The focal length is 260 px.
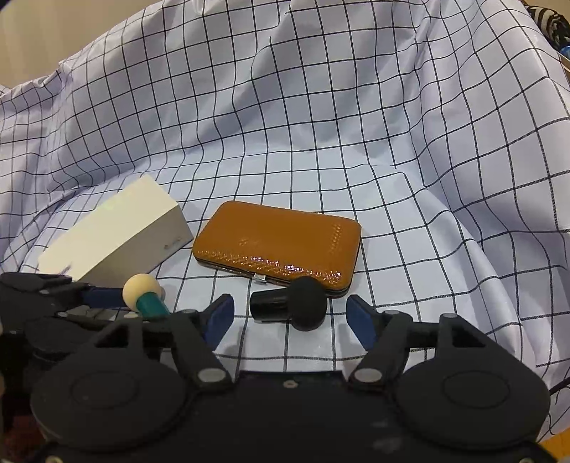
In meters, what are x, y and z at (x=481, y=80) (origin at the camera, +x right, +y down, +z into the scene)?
(0.187, -0.153, 0.179)

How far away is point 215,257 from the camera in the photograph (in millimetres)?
232

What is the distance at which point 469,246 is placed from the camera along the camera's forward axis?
18.7 centimetres

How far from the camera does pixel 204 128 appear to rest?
0.357m

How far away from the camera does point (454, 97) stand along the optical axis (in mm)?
219

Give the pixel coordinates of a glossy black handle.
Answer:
[288, 308]

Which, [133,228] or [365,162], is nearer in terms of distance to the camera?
[133,228]

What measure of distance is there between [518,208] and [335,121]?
255mm

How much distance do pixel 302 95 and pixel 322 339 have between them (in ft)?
0.972

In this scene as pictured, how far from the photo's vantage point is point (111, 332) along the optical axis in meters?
0.068

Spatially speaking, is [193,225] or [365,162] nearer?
[193,225]

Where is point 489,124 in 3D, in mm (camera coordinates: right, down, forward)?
(178, -100, 176)

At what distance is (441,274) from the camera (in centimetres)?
20.3

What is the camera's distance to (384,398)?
1.90 inches

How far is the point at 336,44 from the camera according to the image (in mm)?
269

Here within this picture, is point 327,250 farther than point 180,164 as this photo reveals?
No

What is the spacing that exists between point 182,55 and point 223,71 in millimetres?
70

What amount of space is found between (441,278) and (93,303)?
0.973 feet
